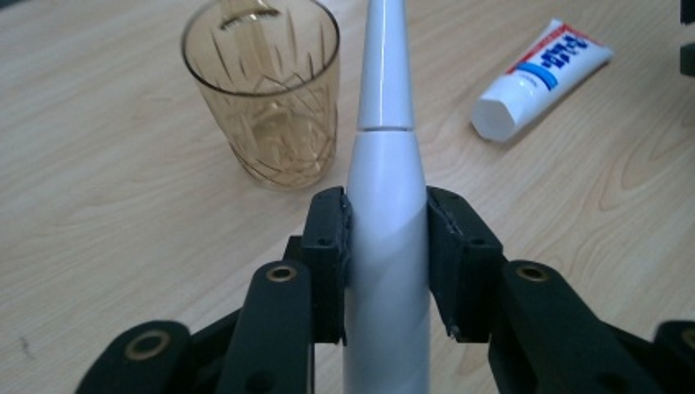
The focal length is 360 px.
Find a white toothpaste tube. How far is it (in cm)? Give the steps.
Position in the image: (536, 77)
Edges: (515, 63), (555, 102)
Apparent span = √((555 − 515)² + (102 − 63)²) = 56 px
Physical span ≈ 4.2 cm
Distance = focal length × physical span / apparent span = 360 × 4.2 / 56 = 27.0 cm
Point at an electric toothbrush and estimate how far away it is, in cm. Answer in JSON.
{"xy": [386, 189], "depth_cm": 8.5}
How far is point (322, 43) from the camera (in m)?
0.21
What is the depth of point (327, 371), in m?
0.20
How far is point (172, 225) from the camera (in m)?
0.23
